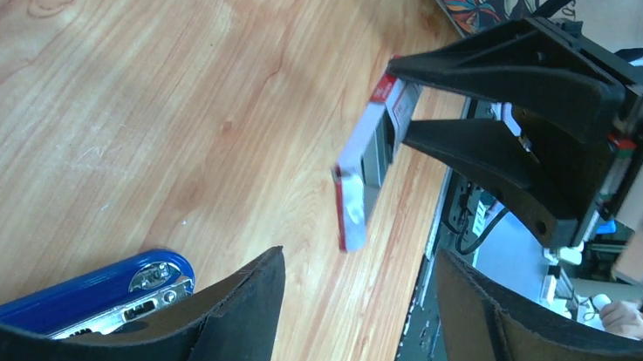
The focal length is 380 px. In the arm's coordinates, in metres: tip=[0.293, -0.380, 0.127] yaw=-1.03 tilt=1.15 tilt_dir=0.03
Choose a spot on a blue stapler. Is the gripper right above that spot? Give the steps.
Blue stapler: at (112, 296)
Where the gripper would land: (340, 252)
Offset right in the image ≈ -0.057 m
Offset up in the image ≈ -0.024 m
Image right, in the arm's axes = (cos(yaw), sin(yaw)) = (cos(-1.03), sin(-1.03)) = (0.515, -0.857)
Image up, in the arm's axes = (-sin(yaw), cos(yaw)) = (0.857, 0.515)
Move = offset right × image right + offset up × image up = -0.057 × (0.515, -0.857) + (-0.024) × (0.857, 0.515) = (-0.050, 0.036) m
Target = tip + move = (0.293, -0.380) + (-0.050, 0.036) = (0.243, -0.344) m
Length of the move = √((-0.050)² + 0.036²) = 0.062 m
Lined up (within 0.02 m)? 0.062 ≥ 0.02, so no
